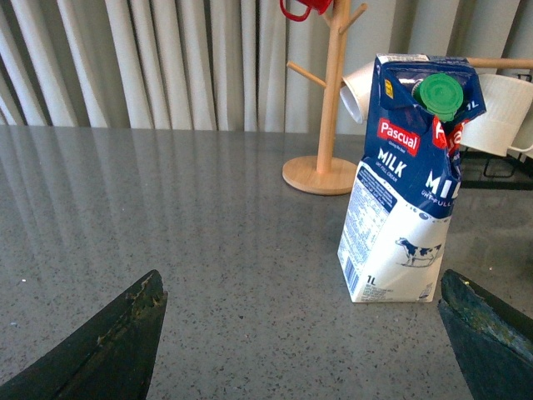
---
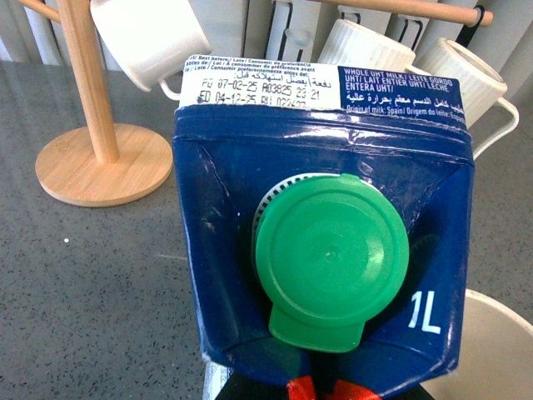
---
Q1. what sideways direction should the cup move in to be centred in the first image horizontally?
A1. left

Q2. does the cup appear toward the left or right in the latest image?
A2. left

